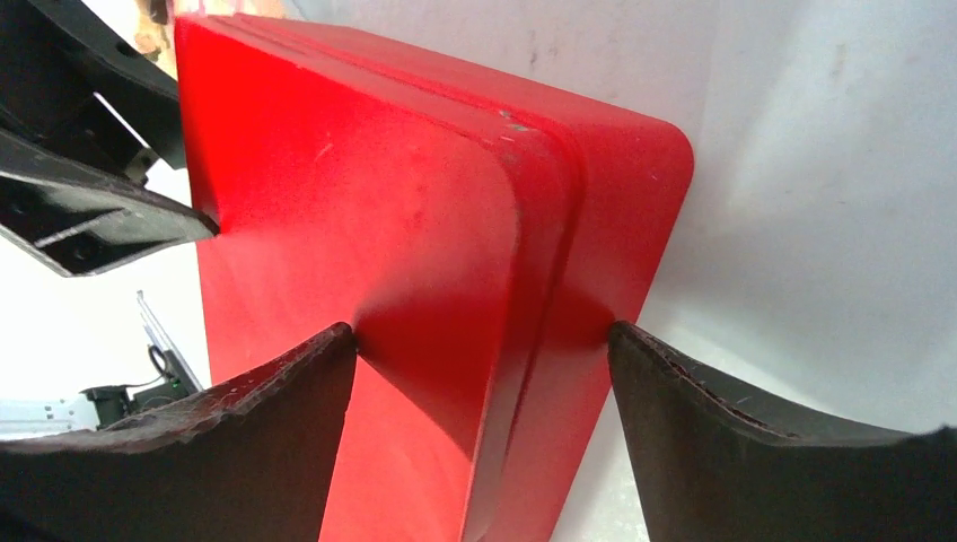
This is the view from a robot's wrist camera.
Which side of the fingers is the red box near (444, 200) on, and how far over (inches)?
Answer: left 0.3 in
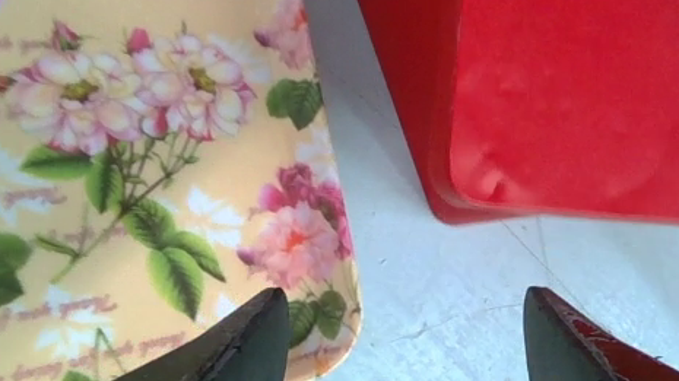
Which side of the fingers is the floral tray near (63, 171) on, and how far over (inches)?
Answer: left 4.1 in
